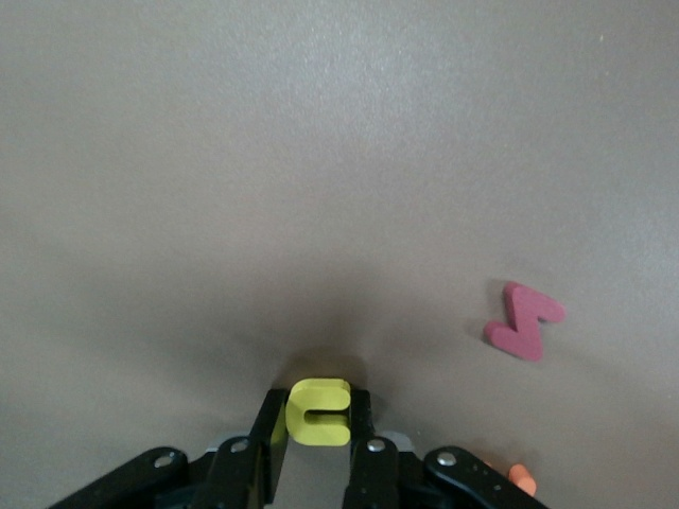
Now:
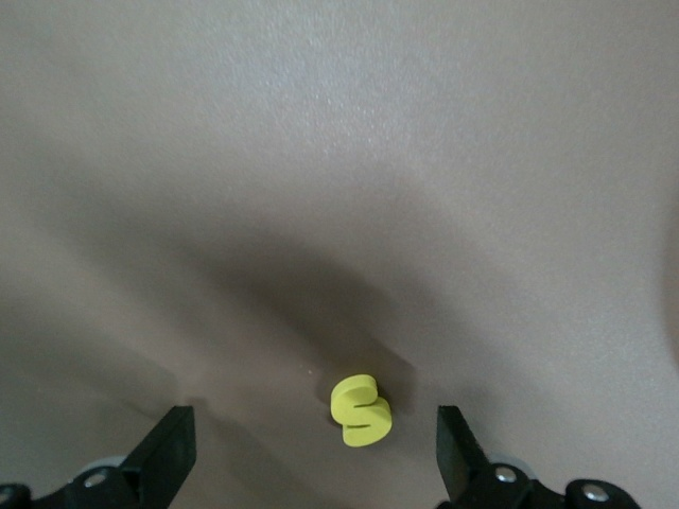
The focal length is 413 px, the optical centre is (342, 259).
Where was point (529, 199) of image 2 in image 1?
out of view
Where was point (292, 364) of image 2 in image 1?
out of view
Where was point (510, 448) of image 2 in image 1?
out of view
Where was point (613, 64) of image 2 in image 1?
out of view
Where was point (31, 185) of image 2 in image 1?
out of view
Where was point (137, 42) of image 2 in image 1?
out of view
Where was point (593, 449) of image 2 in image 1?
out of view
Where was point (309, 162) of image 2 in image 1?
out of view
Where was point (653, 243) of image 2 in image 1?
out of view
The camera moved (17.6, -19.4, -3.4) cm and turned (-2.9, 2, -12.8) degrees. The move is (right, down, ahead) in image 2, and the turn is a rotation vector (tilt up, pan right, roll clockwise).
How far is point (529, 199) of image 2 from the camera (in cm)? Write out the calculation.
Same point in image 1: out of view, so can't triangulate
Depth by eye ≈ 14.5 cm
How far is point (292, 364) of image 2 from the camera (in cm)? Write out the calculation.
Same point in image 1: out of view, so can't triangulate
Depth by eye ≈ 15.5 cm
